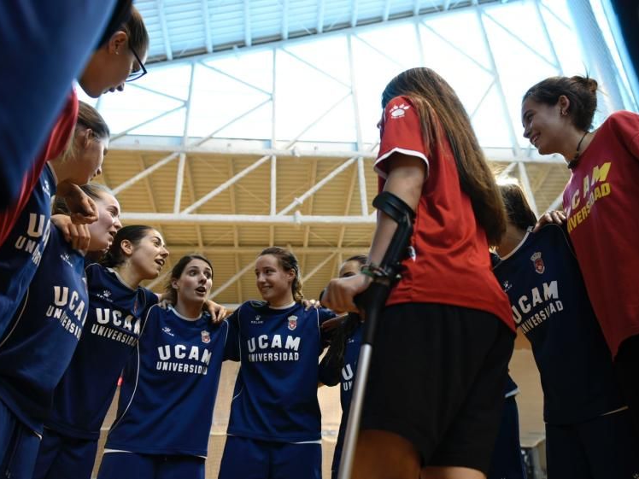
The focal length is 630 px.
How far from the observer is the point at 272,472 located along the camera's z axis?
380 cm

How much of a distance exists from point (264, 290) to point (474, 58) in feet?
35.5

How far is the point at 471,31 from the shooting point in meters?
14.1

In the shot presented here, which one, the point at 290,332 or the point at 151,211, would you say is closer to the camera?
the point at 290,332

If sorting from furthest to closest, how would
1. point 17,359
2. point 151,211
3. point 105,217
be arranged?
1. point 151,211
2. point 105,217
3. point 17,359

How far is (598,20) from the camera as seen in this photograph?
6.65 ft

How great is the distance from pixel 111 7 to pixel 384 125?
123cm

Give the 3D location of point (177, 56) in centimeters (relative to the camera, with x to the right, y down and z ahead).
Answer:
(-297, -383, 1345)

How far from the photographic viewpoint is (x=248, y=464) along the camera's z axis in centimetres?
379

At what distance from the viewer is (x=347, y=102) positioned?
46.4 ft

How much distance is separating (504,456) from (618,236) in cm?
182

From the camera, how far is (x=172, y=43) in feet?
43.3

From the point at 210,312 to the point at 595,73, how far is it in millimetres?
2781

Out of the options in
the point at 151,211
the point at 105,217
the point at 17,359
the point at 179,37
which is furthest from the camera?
the point at 151,211

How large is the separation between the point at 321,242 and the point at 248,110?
4990 mm

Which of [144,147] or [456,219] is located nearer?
[456,219]

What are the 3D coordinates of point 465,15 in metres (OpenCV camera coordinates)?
(3.28, -5.05, 14.03)

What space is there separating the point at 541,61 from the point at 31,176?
13.6m

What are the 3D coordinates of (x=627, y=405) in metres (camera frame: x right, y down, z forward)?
(1.10, 0.59, 2.18)

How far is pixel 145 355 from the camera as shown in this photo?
392 cm

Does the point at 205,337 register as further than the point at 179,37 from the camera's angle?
No

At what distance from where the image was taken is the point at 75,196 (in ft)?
8.76

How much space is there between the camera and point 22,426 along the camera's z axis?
2314mm
